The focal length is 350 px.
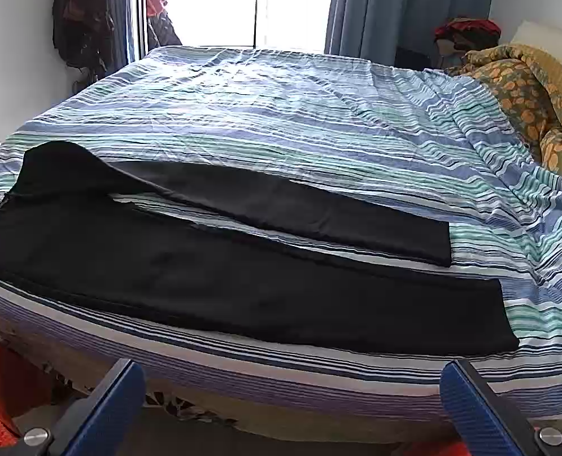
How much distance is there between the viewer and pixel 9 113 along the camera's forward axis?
1889mm

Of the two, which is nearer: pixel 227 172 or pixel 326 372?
pixel 326 372

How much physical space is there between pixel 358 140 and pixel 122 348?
76.6 cm

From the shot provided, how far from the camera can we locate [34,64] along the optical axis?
1.968 metres

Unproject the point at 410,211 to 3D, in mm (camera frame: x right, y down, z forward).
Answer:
(260, -36, 665)

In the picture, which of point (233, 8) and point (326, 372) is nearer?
point (326, 372)

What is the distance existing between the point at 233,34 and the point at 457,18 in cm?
195.1

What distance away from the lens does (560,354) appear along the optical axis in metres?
0.356

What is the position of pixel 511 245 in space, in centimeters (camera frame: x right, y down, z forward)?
(45.3, 2.5, 57.6)

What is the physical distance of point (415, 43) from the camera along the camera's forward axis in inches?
91.71

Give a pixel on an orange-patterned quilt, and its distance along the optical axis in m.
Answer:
(546,116), 0.861 m

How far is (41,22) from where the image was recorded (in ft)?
6.082

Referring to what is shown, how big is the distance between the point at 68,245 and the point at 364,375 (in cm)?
49.5

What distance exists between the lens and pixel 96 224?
55.2cm

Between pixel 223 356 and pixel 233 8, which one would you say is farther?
pixel 233 8

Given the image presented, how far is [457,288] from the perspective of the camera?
0.465m

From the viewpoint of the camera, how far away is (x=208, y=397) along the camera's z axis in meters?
0.410

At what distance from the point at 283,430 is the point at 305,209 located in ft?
1.208
